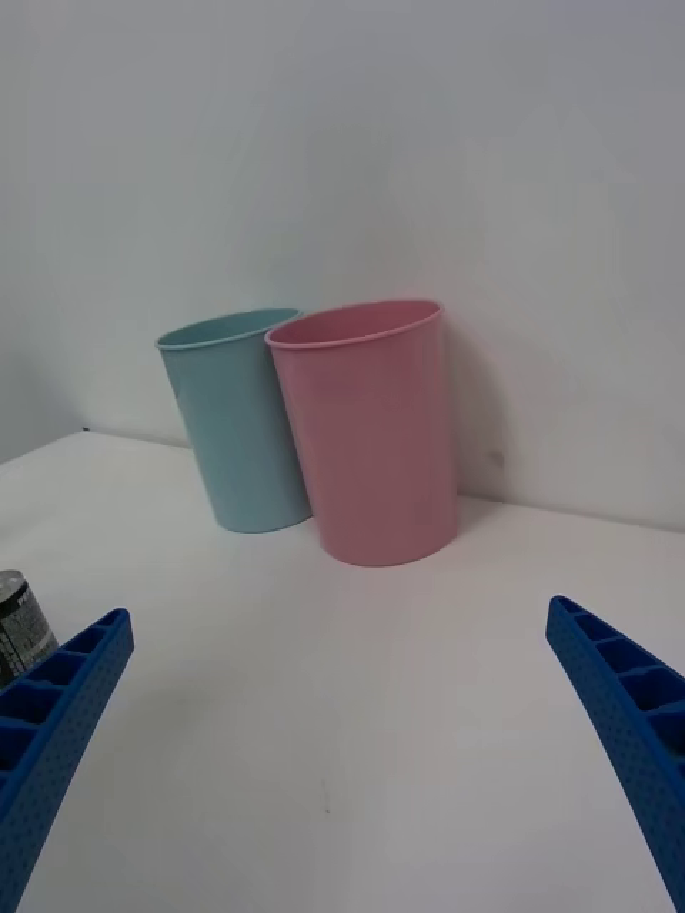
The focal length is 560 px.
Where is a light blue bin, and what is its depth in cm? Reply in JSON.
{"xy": [227, 391], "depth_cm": 56.5}
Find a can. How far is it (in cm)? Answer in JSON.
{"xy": [24, 635], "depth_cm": 42.6}
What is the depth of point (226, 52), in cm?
58.3
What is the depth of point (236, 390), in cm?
56.5
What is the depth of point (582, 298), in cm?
48.3
